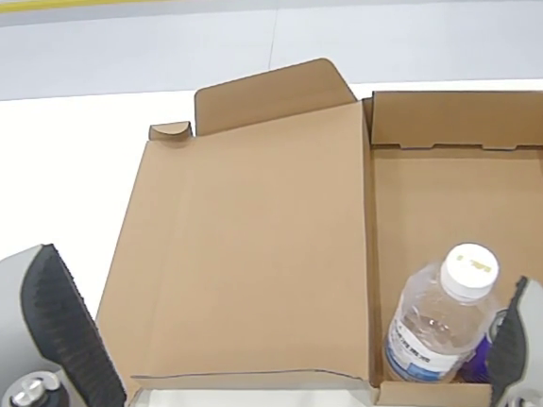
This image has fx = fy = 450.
> How wide must the gripper open to fit around the white cap?
A: 3 cm
B: 2 cm
C: 1 cm
A
> What's the range from the camera to the white cap?
A: 103 cm
B: 26 cm
C: 13 cm
D: 52 cm
B
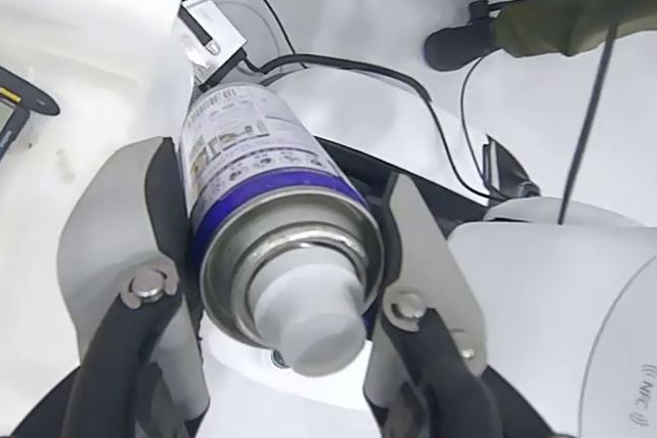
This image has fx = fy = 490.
> What's the range from the camera to the spray can?
A: 11 cm
B: 7 cm
A
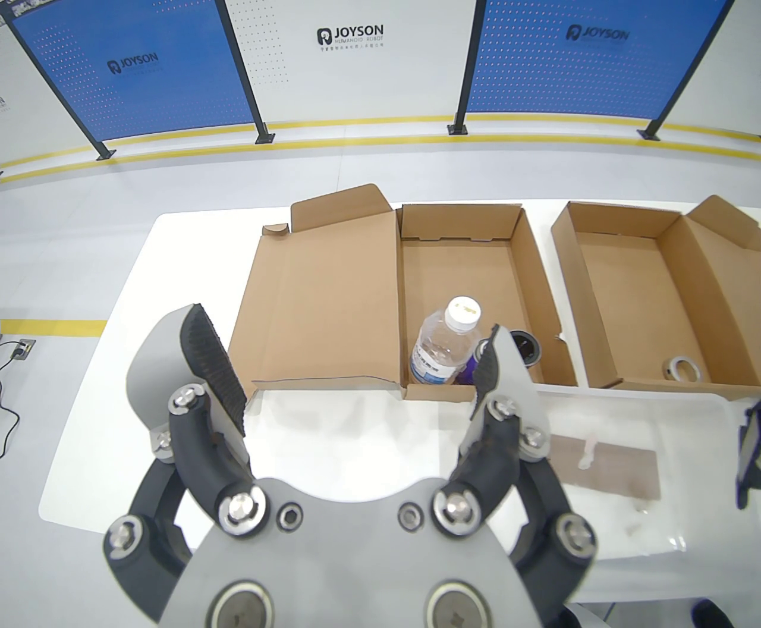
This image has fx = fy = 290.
> What's the range from the camera to the white cap?
A: 13 cm
B: 53 cm
C: 26 cm
C
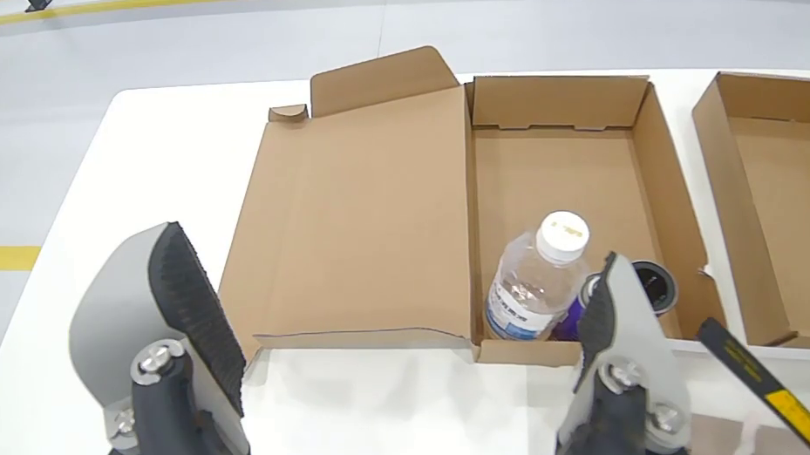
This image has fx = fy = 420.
> What's the range from the camera to the white cap?
A: 26 cm
B: 15 cm
A
